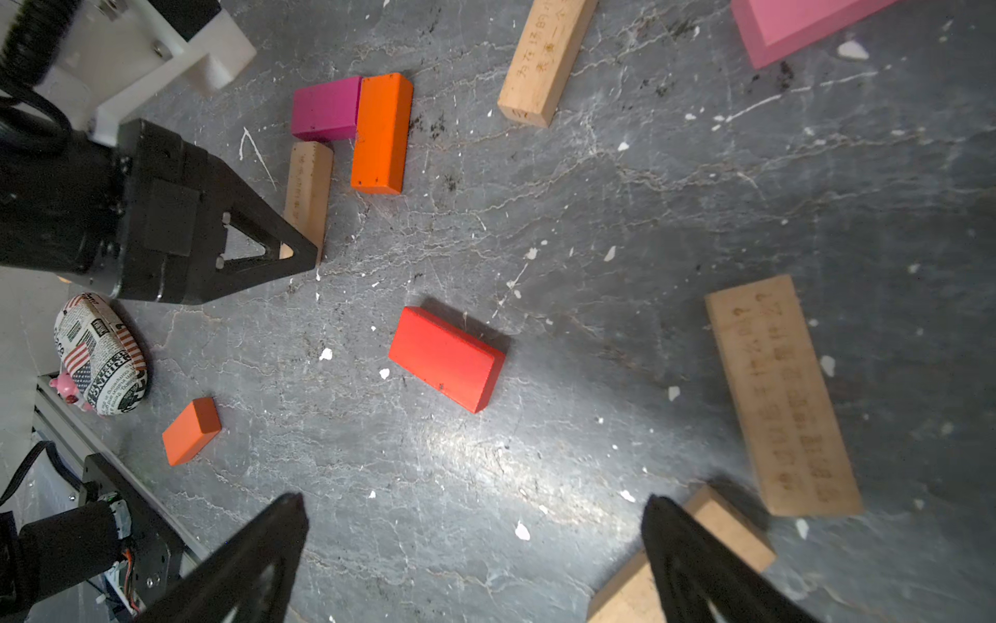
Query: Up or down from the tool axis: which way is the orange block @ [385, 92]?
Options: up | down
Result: up
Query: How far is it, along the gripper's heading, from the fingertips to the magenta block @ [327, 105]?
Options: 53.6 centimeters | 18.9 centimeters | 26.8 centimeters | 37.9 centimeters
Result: 18.9 centimeters
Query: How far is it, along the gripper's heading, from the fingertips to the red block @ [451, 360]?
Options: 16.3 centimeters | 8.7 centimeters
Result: 8.7 centimeters
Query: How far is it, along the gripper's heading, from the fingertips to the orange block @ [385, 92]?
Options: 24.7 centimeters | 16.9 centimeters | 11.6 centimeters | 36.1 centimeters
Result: 16.9 centimeters
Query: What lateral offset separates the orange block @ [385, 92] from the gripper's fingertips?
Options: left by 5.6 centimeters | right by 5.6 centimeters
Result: left by 5.6 centimeters
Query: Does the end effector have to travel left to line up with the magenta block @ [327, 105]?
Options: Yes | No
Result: Yes
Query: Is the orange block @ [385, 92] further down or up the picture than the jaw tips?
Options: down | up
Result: up
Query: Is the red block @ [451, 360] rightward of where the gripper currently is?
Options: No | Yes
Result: No
